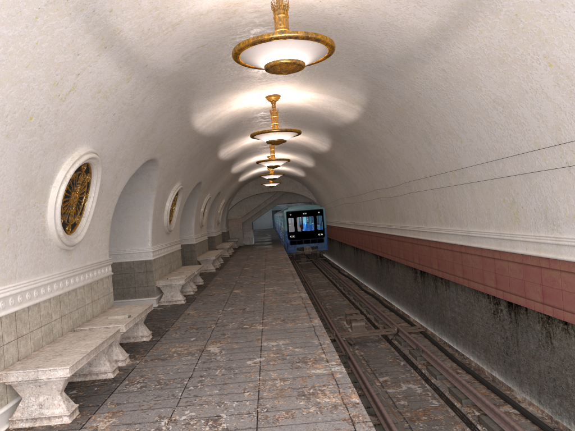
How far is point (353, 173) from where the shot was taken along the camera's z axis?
15011mm

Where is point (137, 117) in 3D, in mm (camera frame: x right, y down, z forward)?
(-2035, -1328, 6748)

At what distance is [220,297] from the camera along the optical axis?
35.4 ft

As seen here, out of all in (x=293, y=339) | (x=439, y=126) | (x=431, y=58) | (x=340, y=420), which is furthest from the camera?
(x=439, y=126)

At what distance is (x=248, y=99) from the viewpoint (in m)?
9.60

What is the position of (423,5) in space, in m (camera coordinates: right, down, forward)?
(1.36, -2.09, 4.96)

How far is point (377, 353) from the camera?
970cm

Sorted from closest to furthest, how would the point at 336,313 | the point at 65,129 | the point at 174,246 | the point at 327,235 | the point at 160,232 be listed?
the point at 65,129
the point at 160,232
the point at 174,246
the point at 336,313
the point at 327,235

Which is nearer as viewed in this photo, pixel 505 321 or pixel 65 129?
pixel 65 129

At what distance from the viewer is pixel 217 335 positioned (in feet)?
23.8

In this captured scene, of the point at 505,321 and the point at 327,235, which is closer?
the point at 505,321

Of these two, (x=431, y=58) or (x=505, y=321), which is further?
(x=505, y=321)

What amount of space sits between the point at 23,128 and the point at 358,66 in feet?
15.3

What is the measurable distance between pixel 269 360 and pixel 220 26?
12.9 ft

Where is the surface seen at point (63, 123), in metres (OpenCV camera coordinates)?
(-2.25, -0.92, 5.00)

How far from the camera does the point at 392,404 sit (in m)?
7.14

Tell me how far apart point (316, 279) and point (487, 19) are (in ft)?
55.8

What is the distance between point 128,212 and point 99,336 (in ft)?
16.6

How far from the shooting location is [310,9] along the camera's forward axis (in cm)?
566

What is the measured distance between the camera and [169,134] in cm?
864

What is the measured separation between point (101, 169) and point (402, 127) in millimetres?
5037

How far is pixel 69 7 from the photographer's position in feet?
12.6

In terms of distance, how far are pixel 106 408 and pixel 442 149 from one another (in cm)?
592
